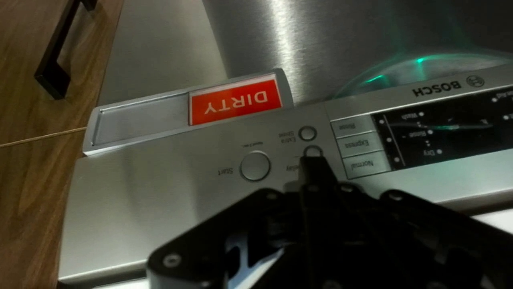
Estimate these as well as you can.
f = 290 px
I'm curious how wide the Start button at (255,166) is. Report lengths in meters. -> 0.021 m.
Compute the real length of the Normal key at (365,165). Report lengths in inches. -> 1.1 in.
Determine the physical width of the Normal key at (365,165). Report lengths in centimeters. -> 1.4 cm.
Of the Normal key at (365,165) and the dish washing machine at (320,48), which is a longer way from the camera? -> The dish washing machine.
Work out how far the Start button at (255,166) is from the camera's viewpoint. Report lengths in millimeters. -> 206 mm.
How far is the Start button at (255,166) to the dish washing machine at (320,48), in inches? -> 5.8 in.
